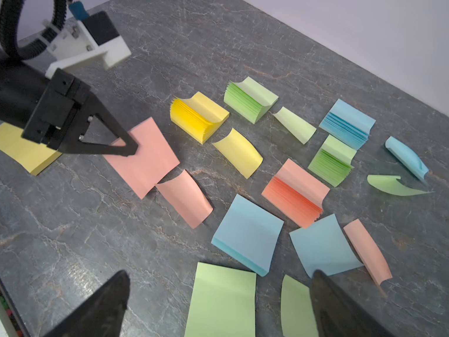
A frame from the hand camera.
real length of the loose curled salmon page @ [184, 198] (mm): 79
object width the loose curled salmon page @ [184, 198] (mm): 47
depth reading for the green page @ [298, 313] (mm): 245
